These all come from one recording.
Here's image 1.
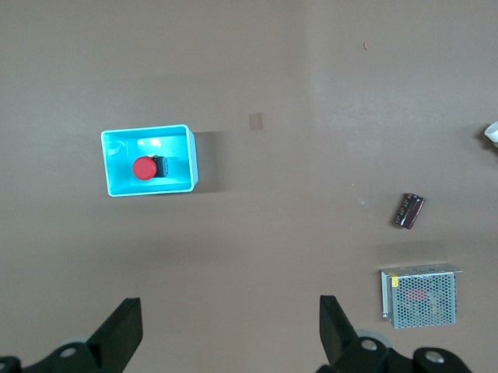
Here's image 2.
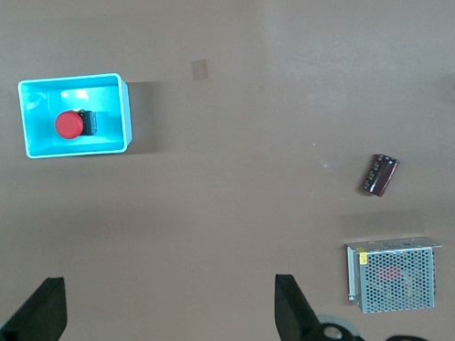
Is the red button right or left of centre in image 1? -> left
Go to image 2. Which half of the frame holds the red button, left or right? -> left
